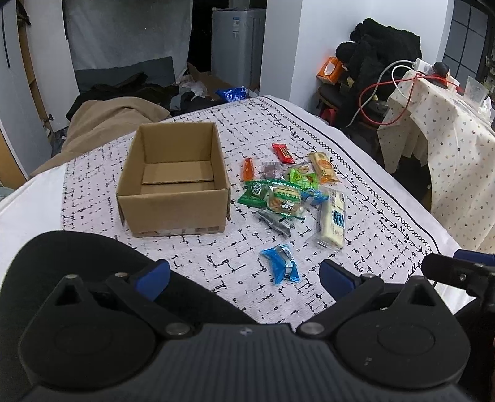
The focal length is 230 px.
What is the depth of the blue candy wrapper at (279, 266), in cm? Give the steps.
True size ≈ 3.7 cm
Endpoints: (271, 270), (294, 260)
Apparent size = √((294 - 271)² + (270 - 260)²) = 25 px
Distance from the camera = focal length · true size / apparent size = 230 · 3.7 / 25 = 34.0 cm
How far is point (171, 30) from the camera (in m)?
1.484
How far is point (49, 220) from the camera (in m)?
0.347
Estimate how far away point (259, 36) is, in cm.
122.2
